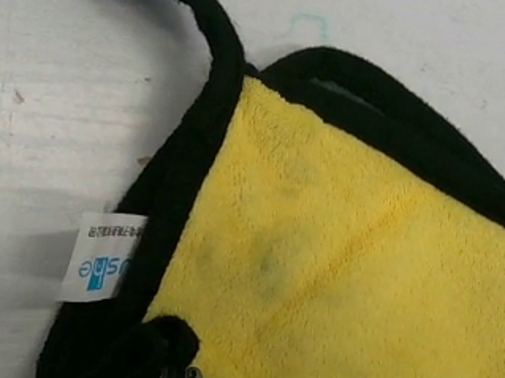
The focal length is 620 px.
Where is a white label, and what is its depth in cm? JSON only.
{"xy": [110, 236], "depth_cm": 14.5}
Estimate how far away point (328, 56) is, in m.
0.172
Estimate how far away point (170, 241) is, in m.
0.151
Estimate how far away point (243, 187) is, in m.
0.159
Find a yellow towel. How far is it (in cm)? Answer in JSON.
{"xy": [377, 307], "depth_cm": 17.6}
